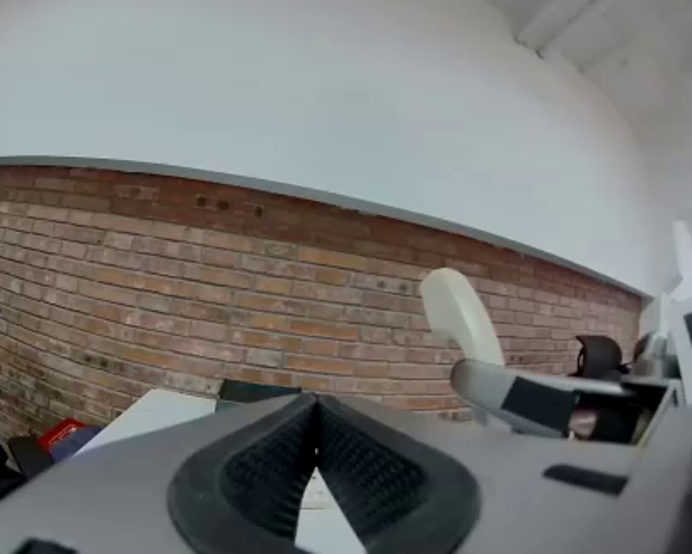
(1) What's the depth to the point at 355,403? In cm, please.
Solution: 10.1
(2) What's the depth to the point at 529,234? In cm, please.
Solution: 92.2
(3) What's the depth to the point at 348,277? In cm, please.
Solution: 86.7
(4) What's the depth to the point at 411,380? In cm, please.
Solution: 90.8
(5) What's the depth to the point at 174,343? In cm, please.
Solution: 69.8
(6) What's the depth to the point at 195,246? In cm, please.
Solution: 73.4
